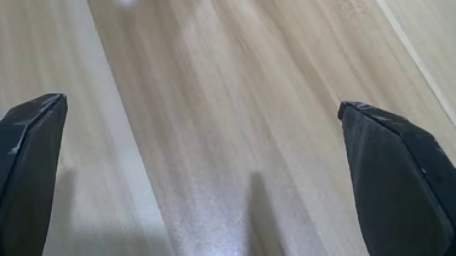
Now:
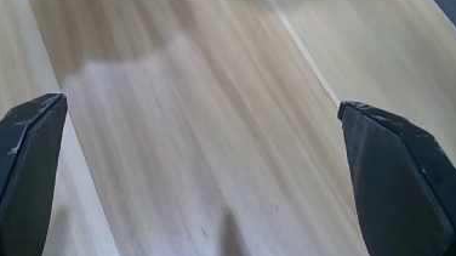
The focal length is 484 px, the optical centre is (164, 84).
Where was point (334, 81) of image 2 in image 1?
[435, 69]
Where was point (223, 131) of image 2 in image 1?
[304, 128]
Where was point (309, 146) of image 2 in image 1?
hidden
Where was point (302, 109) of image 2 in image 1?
[398, 104]
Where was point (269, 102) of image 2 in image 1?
[359, 94]
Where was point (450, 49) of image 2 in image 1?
out of view
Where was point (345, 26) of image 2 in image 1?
[449, 2]
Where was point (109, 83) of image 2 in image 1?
[169, 66]
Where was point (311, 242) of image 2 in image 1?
out of view
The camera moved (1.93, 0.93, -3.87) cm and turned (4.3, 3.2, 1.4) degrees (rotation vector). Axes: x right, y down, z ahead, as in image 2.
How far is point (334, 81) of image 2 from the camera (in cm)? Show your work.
Match in image 1: (435, 69)
Lens distortion: small
Corrected for the turn = (435, 69) rotated by (-4.3, -3.2, -1.4) degrees = (401, 99)
Shift in x = 401 − 334 = 67 px
Pixels from centre = 401 − 164 = 237 px
Depth = (focal length × move right − pixels from centre × move ahead) / shift = (484 × 1.93 − 237 × (-3.87)) / 67 = (934.12 − (-917.19)) / 67 = 1851.31 / 67 = 27.6 cm
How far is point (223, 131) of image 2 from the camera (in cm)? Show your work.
Match in image 1: (304, 128)
Lens distortion: small
Corrected for the turn = (304, 128) rotated by (-4.3, -3.2, -1.4) degrees = (278, 161)
Shift in x = 278 − 223 = 55 px
Pixels from centre = 278 − 164 = 114 px
Depth = (focal length × move right − pixels from centre × move ahead) / shift = (484 × 1.93 − 114 × (-3.87)) / 55 = (934.12 − (-441.18)) / 55 = 1375.3 / 55 = 25.0 cm
